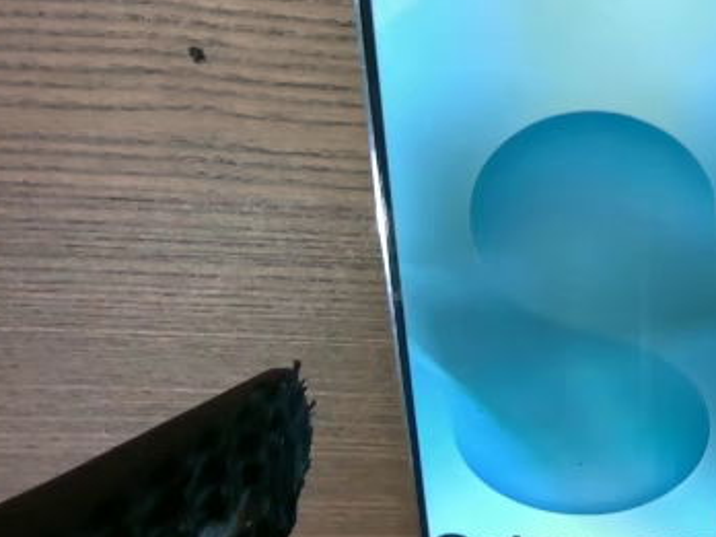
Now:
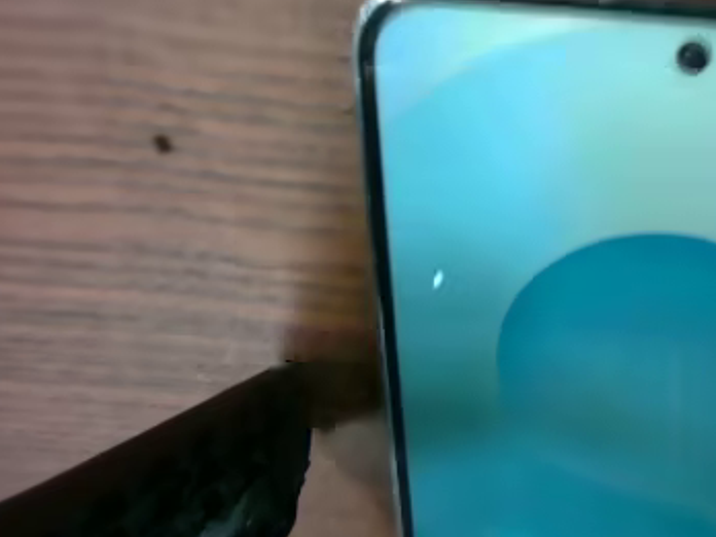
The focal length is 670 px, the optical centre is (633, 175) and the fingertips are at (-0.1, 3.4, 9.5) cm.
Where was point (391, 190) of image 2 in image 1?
[385, 84]
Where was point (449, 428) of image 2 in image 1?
[437, 279]
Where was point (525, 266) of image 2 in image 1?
[491, 141]
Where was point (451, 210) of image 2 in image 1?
[433, 99]
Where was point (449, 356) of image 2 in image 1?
[435, 218]
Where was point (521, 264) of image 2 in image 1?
[488, 139]
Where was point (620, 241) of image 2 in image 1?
[561, 118]
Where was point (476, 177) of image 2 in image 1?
[451, 72]
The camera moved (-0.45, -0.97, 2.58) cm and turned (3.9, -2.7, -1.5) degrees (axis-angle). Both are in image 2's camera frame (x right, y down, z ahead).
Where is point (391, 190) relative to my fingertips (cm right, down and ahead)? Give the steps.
Match in image 1: (385, 84)
Lens distortion: small
Corrected for the turn = (385, 84) rotated by (-3.9, 2.7, 1.5) degrees = (424, 125)
Disparity in y = 125 − 190 = -65 px
Pixels from centre = 125 − 175 = -50 px
Depth = (focal length × move down − pixels from centre × move ahead) ÷ disparity = (670 × (-0.97) − (-50) × 2.58) ÷ (-65) = (-649.9 − (-129)) ÷ (-65) = -520.9 ÷ (-65) = 8.0 cm
Right of the camera = (x − centre x) × depth ÷ focal length = (391 − 633) × 8.0 ÷ 670 = -2.9 cm
Down from the camera = (y − centre y) × depth ÷ focal length = (190 − 175) × 8.0 ÷ 670 = 0.2 cm
Offset = (right, down, depth) − fingertips = (-2.9, 0.2, 8.0) − (-0.1, 3.4, 9.5) = (-2.8, -3.2, -1.5) cm
If I closed now, would that point be between the fingertips? no
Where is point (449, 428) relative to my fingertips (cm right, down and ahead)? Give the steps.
Match in image 1: (437, 279)
Lens distortion: small
Corrected for the turn = (437, 279) rotated by (-3.9, 2.7, 1.5) degrees = (465, 320)
Disparity in y = 320 − 428 = -108 px
Pixels from centre = 320 − 175 = 145 px
Depth = (focal length × move down − pixels from centre × move ahead) ÷ disparity = (670 × (-0.97) − 145 × 2.58) ÷ (-108) = (-649.9 − 374.1) ÷ (-108) = -1024 ÷ (-108) = 9.5 cm
Right of the camera = (x − centre x) × depth ÷ focal length = (449 − 633) × 9.5 ÷ 670 = -2.6 cm
Down from the camera = (y − centre y) × depth ÷ focal length = (428 − 175) × 9.5 ÷ 670 = 3.6 cm
Offset = (right, down, depth) − fingertips = (-2.6, 3.6, 9.5) − (-0.1, 3.4, 9.5) = (-2.5, 0.2, 0.0) cm
If I closed now, would that point be between the fingertips? maybe
